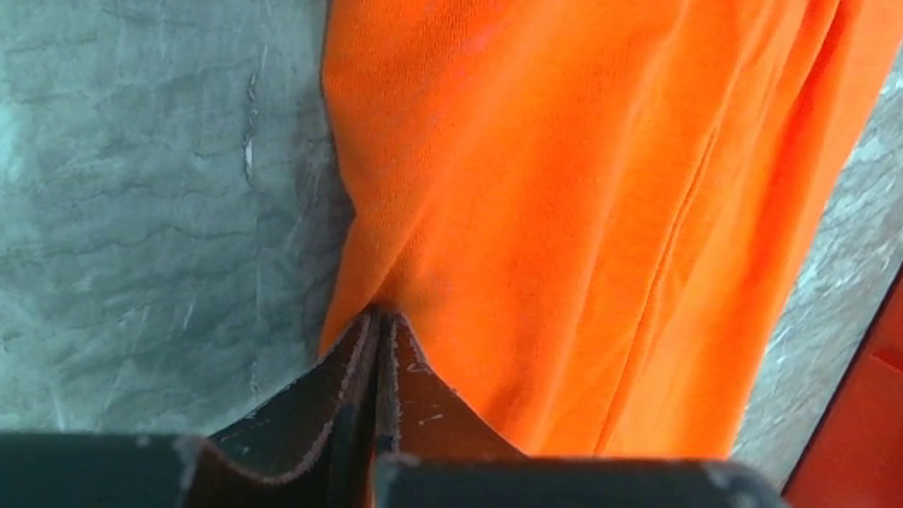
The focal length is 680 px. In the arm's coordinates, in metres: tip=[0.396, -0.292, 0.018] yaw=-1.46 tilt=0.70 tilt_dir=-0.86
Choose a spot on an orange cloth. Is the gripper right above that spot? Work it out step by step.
Orange cloth: pixel (610, 47)
Spot straight below the gripper: (369, 314)
Offset right in the picture ≈ 0.053 m
Offset up in the picture ≈ 0.055 m
Picture right, in the arm's axes = (cos(yaw), sin(yaw)) = (cos(-1.46), sin(-1.46)) = (0.111, -0.994)
Picture up, in the arm's axes = (-sin(yaw), cos(yaw)) = (0.994, 0.111)
Move = offset right × picture right + offset up × picture up = 0.053 × (0.111, -0.994) + 0.055 × (0.994, 0.111) = (0.061, -0.047) m
Goal = tip + move = (0.396, -0.292) + (0.061, -0.047) = (0.457, -0.339) m
Length of the move = √(0.061² + (-0.047)²) = 0.077 m
Lined up (within 0.02 m)? 0.077 ≥ 0.02, so no
